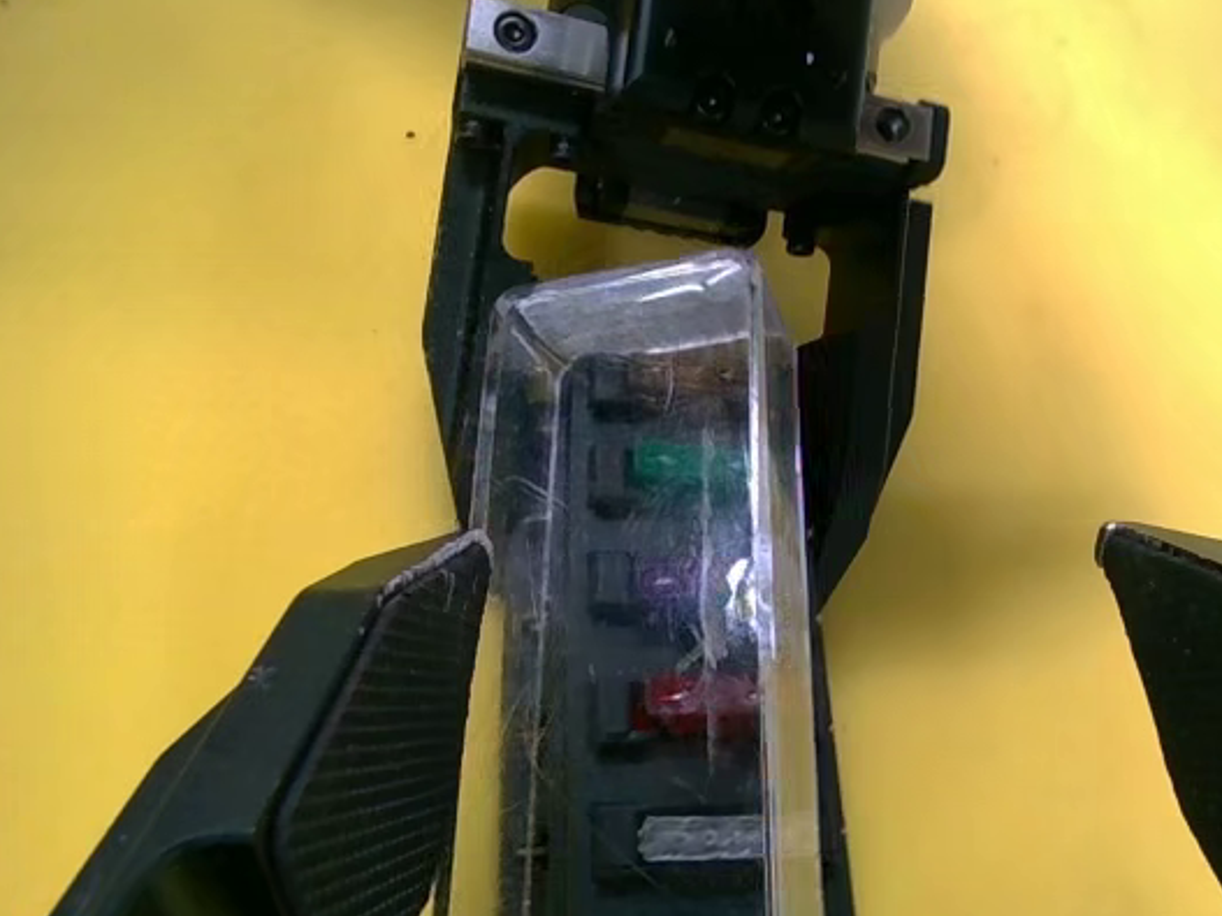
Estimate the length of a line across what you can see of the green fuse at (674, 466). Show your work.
True size ≈ 1.5 cm
Edge pixels: (633, 465), (745, 468)
Size in the image = √((745 - 633)² + (468 - 465)²) = 112 px
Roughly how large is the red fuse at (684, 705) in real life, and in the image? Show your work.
True size ≈ 1.5 cm
Edge pixels: (640, 708), (760, 700)
Size in the image = √((760 - 640)² + (708 - 700)²) = 120 px
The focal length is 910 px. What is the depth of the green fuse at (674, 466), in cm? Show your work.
Distance from the camera = focal length × true size / size in the image = 910 × 1.5 / 112 = 12.2 cm
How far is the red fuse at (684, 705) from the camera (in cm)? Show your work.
Distance from the camera = focal length × true size / size in the image = 910 × 1.5 / 120 = 11.4 cm
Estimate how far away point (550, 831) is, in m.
0.109
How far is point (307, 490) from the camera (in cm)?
14.0
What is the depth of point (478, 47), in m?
0.122
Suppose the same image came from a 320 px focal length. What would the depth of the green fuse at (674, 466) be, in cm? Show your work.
Distance from the camera = focal length × true size / size in the image = 320 × 1.5 / 112 = 4.3 cm
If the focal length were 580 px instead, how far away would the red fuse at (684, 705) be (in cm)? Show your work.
Distance from the camera = focal length × true size / size in the image = 580 × 1.5 / 120 = 7.2 cm
